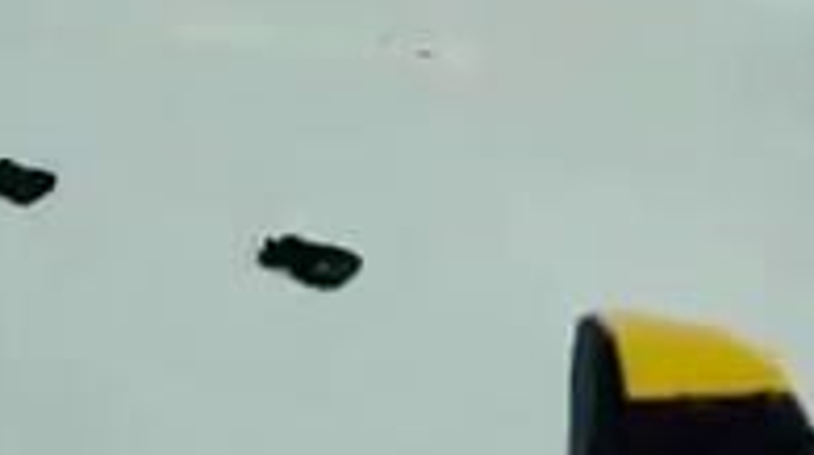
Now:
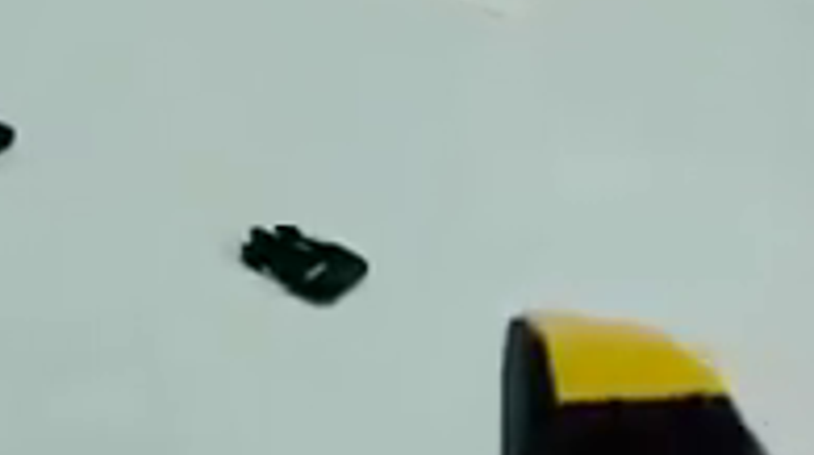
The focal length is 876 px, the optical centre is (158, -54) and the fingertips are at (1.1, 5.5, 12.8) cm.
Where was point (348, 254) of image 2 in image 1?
[343, 253]
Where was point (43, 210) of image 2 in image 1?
[80, 238]
